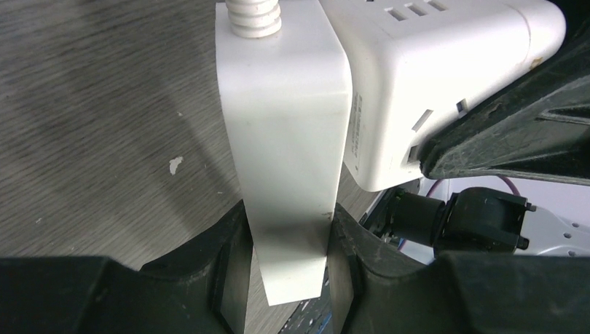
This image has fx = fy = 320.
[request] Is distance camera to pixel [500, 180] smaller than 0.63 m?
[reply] Yes.
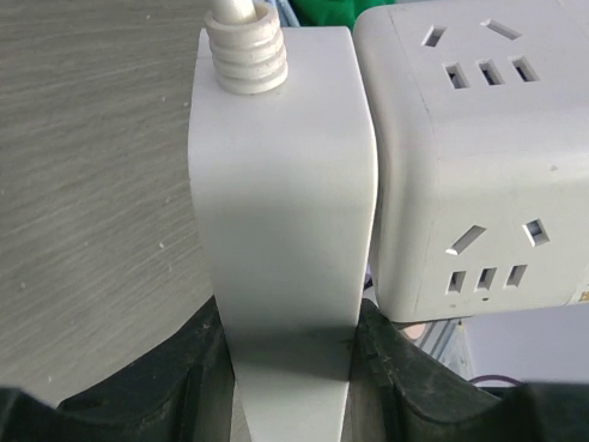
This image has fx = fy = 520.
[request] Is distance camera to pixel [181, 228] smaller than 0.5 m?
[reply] Yes.
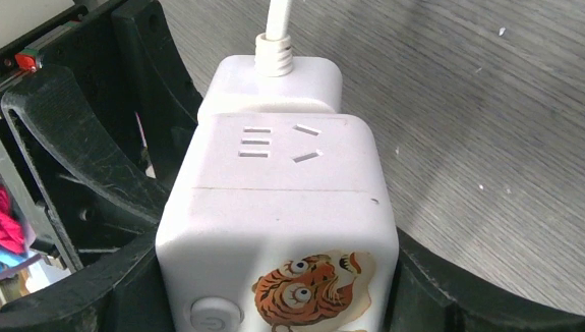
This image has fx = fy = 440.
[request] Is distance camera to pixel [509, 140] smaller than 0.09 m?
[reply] No.
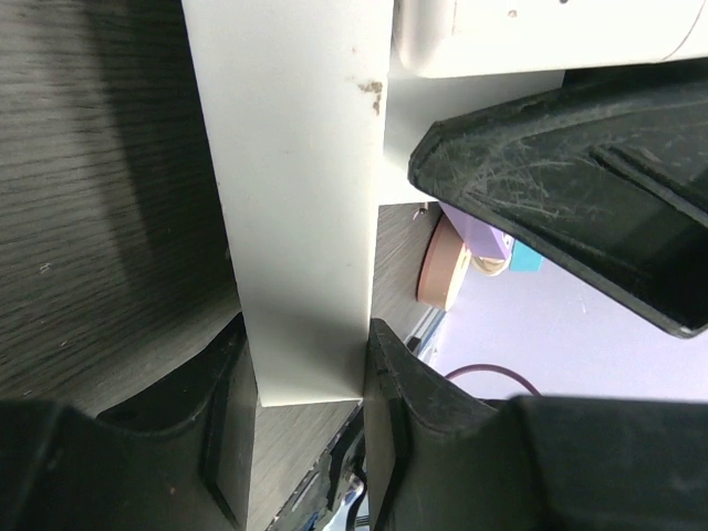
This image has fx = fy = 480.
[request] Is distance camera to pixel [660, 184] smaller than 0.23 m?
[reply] Yes.
